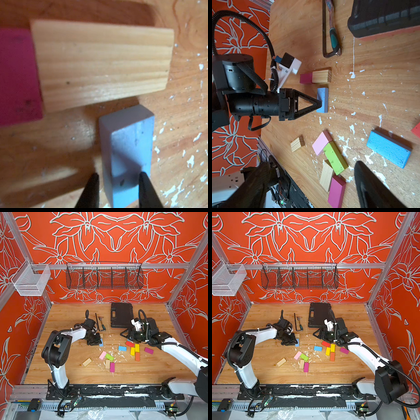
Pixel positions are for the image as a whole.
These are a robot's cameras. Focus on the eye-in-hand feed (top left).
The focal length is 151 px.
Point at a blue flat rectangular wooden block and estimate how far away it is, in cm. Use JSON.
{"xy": [128, 149], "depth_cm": 8.1}
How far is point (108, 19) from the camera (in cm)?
6.7
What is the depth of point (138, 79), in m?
0.069
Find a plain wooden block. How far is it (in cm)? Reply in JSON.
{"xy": [101, 64], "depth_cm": 5.8}
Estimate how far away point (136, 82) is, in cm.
6.9
